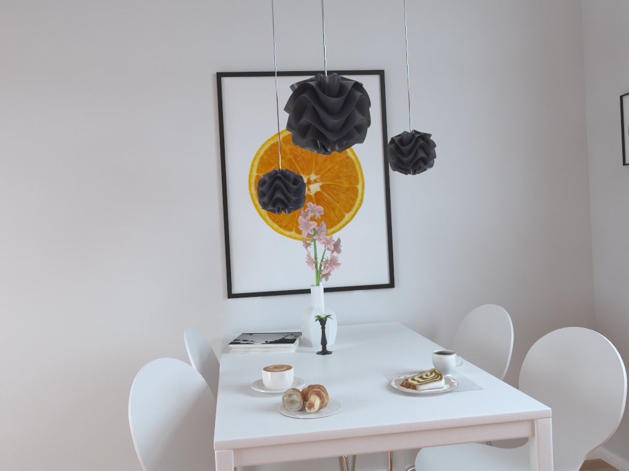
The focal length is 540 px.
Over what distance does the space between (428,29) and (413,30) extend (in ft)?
0.25

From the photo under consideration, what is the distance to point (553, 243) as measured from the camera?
2742 mm

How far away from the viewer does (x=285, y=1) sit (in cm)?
258

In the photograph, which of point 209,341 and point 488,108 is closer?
point 209,341

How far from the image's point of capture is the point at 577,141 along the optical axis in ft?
9.05

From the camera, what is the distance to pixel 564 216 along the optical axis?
275 centimetres

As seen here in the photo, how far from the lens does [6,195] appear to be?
2424 millimetres

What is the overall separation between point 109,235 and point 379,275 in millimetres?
1276

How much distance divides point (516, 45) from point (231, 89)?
4.71 ft

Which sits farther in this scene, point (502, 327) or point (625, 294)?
point (625, 294)

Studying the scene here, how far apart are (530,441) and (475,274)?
1.38 meters

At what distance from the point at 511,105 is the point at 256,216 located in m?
1.39

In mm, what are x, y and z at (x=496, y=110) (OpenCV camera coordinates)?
(986, -591, 2705)

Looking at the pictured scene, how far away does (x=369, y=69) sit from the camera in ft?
8.61

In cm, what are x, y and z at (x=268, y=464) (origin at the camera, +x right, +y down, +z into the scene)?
(-14, 111, 257)

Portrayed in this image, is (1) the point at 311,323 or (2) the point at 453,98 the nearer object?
(1) the point at 311,323

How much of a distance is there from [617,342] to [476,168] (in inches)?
42.3

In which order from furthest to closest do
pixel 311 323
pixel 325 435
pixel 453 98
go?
pixel 453 98 → pixel 311 323 → pixel 325 435

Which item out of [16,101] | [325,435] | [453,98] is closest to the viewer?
[325,435]

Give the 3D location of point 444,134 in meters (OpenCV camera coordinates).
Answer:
(0.72, -0.47, 2.67)

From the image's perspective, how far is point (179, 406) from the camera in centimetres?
168

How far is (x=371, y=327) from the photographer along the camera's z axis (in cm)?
251

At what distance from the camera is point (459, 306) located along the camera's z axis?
268 centimetres
